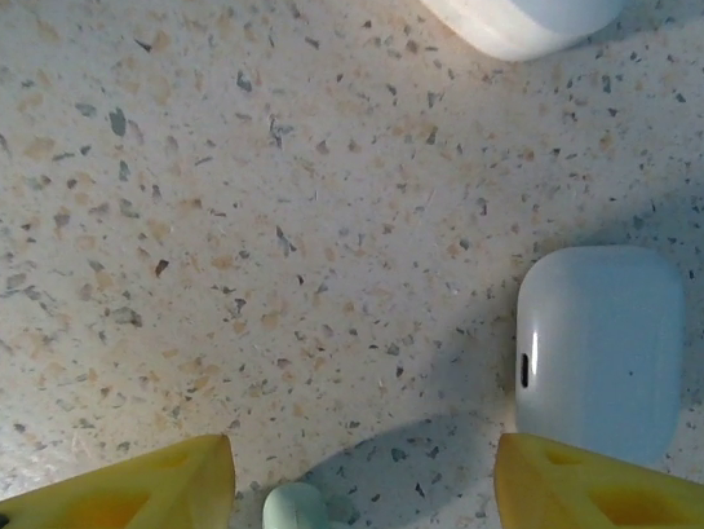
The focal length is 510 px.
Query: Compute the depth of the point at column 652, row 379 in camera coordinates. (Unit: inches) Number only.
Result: 4.8
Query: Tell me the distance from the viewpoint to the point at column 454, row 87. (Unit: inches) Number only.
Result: 4.8
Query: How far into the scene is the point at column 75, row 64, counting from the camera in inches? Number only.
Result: 3.8
